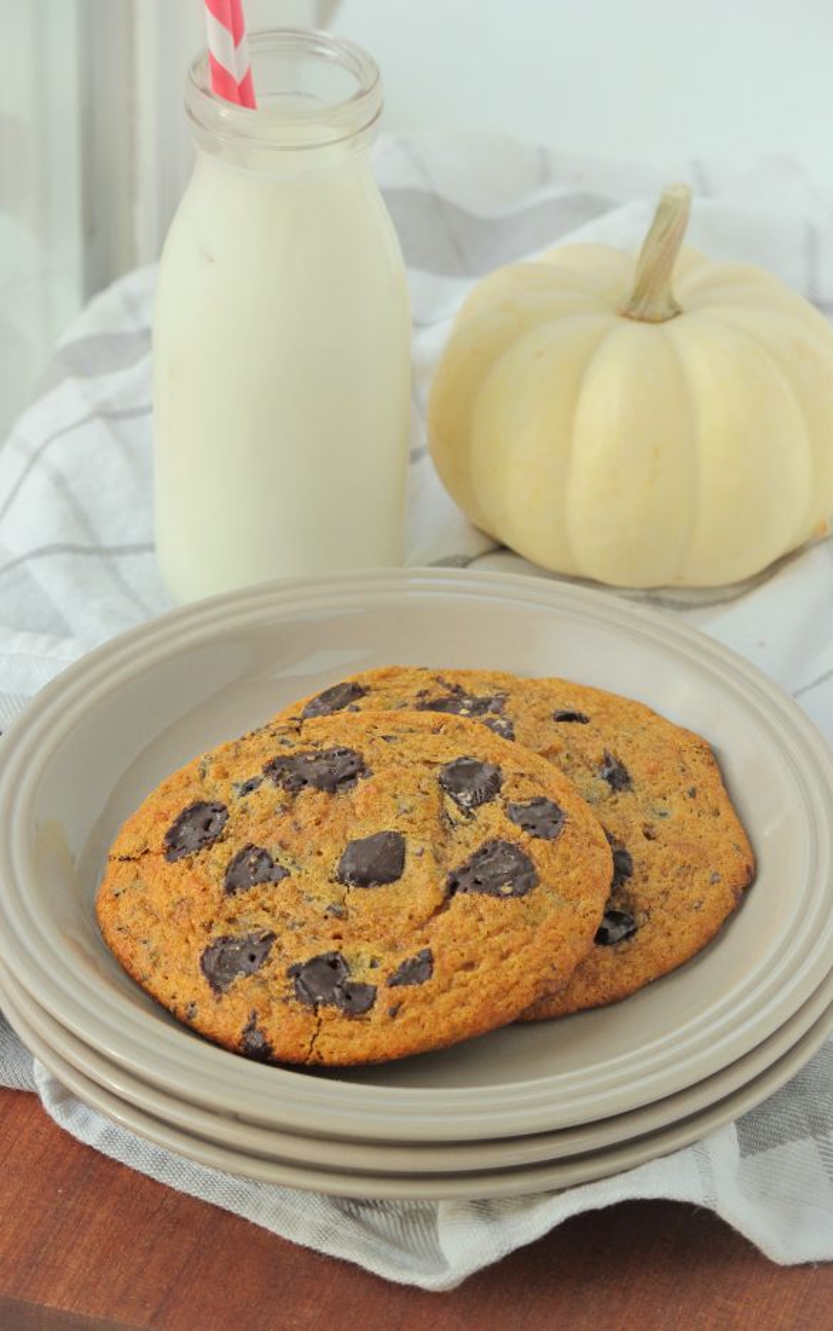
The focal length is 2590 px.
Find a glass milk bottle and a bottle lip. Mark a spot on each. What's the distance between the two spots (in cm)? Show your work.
Glass milk bottle: pixel (282, 333), depth: about 64.5 cm
Bottle lip: pixel (291, 117), depth: about 61.9 cm
Gap across the image: about 4.9 cm
Depth gap = 64.5 - 61.9 = 2.6 cm
Total distance = sqrt(gap across the image^2 + depth gap^2) = sqrt(4.9^2 + 2.6^2) = 5.5 cm
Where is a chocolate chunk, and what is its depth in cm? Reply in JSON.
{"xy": [316, 770], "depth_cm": 55.4}
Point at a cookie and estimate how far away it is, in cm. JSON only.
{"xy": [358, 888], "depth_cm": 53.2}
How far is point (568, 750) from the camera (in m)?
0.58
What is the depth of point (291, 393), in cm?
65.4
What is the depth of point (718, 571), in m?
0.71
